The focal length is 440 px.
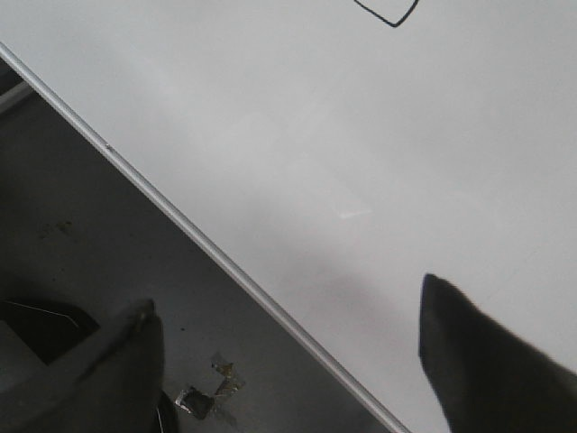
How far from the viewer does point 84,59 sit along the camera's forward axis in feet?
1.441

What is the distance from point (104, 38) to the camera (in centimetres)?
41.6

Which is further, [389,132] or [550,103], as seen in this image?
[389,132]

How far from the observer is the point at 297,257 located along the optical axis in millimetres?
401

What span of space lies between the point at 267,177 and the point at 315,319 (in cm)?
14.3

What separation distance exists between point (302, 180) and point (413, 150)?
0.096 m

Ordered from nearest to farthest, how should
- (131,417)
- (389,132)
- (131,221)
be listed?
(131,417) < (389,132) < (131,221)

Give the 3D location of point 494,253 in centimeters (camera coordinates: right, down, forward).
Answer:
(14.5, 3.3, 31.0)

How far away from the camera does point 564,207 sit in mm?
277

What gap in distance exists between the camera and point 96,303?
109.4cm

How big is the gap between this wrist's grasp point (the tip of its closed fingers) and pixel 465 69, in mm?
224

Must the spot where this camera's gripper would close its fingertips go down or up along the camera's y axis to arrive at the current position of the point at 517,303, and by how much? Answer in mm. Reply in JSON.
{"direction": "down", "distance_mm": 37}

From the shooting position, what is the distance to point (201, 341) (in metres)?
1.094

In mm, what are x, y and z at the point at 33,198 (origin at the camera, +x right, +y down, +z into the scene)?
(-652, -19, 1160)

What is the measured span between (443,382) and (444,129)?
0.734ft

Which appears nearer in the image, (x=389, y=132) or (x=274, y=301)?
(x=389, y=132)

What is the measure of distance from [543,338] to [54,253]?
3.633 feet

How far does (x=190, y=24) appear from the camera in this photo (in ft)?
1.195

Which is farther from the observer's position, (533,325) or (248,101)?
(248,101)

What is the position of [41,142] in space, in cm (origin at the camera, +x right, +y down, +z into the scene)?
(-65.6, -17.3, 120.6)

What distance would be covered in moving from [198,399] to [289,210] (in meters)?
0.827

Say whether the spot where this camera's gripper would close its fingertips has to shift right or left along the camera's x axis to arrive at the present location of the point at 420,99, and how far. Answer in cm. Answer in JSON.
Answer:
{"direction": "right", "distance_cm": 8.7}

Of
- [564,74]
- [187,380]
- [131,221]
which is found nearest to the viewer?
[564,74]

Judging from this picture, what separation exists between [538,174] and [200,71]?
0.267 meters

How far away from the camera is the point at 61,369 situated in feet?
0.263

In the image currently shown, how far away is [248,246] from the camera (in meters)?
0.427

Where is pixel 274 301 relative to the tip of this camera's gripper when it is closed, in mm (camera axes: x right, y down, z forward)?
(-14, 62, 320)
